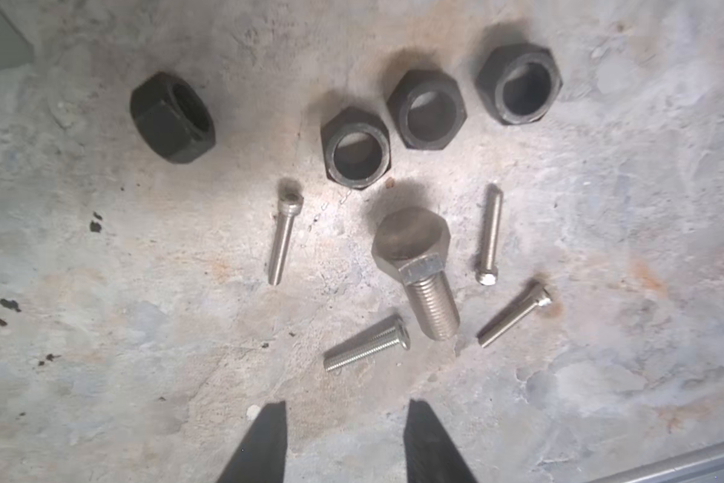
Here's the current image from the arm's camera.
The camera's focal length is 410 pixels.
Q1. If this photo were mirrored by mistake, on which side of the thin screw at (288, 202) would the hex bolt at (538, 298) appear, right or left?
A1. Left.

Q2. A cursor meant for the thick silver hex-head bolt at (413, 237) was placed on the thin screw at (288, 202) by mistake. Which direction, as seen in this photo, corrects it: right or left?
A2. Right.

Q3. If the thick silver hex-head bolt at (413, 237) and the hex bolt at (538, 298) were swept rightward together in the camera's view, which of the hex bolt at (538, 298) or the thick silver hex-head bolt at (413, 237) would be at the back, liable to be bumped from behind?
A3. The thick silver hex-head bolt.

